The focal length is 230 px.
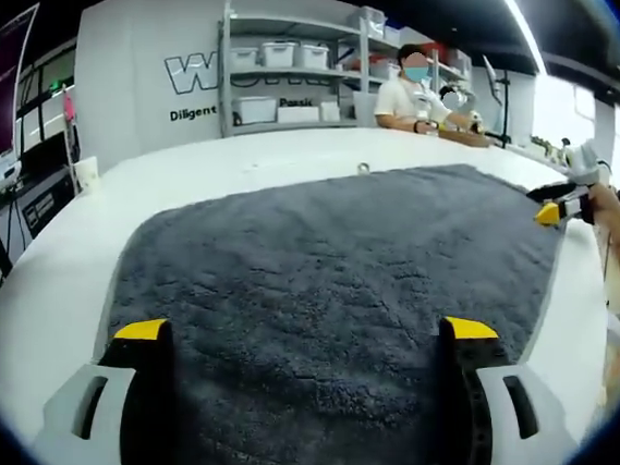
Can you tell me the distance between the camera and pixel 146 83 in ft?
5.140

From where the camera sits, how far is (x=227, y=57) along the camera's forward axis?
4.719 feet

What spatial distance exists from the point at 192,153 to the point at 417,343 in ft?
2.460

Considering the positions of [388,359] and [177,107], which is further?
[177,107]

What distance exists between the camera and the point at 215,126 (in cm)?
222.9

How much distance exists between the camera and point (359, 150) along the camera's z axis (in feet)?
1.885

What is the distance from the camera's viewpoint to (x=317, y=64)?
1.862 m

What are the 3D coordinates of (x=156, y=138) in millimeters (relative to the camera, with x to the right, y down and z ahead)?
(-1646, -989, 1924)

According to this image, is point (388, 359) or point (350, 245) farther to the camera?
point (350, 245)

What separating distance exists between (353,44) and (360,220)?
3.299 meters

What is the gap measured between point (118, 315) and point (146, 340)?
80 millimetres

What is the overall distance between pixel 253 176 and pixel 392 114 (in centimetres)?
132.0

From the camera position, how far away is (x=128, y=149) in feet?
5.710

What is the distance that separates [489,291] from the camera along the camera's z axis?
0.140 metres

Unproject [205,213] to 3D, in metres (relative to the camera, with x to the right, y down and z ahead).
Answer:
(-0.127, -0.022, 0.259)

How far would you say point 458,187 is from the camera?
0.349 metres

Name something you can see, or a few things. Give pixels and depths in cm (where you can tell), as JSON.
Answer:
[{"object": "seated person", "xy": [414, 97], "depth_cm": 123.4}, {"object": "white table", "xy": [60, 289]}]

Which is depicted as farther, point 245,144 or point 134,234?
point 245,144
